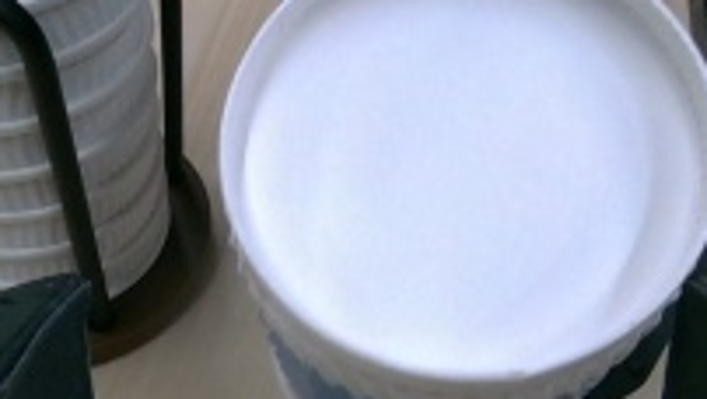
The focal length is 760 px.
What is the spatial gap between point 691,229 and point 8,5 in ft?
0.404

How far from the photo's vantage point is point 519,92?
96mm

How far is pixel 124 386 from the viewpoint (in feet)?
0.737

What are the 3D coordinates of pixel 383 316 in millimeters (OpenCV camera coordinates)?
(3, 13, 85)

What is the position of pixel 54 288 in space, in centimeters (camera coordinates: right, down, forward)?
(-3.7, 1.1, 9.1)

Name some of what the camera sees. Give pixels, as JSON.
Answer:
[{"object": "black wire holder", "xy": [92, 313]}]

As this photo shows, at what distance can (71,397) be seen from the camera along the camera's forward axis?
0.290 feet

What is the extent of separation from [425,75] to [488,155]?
0.042 ft

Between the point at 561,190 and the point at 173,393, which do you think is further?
the point at 173,393

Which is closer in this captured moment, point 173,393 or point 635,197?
point 635,197

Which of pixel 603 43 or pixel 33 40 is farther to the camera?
pixel 33 40

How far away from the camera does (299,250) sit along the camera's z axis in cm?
8.9

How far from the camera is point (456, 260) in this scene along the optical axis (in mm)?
89

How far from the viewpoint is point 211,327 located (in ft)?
0.802

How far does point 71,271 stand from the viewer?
21.0 centimetres

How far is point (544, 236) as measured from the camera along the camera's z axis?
0.295ft

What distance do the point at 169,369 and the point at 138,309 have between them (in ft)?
0.069
